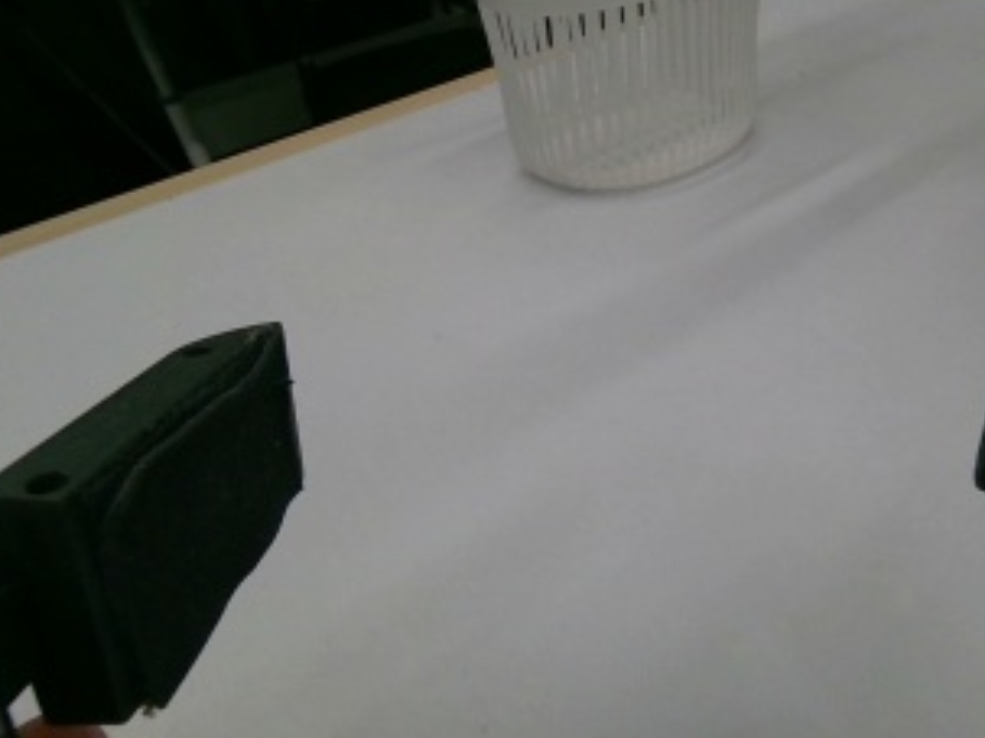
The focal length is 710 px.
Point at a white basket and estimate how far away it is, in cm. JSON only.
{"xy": [619, 30], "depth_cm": 28.7}
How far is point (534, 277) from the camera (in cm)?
28.3
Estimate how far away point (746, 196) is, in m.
0.318
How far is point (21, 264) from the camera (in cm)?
34.5
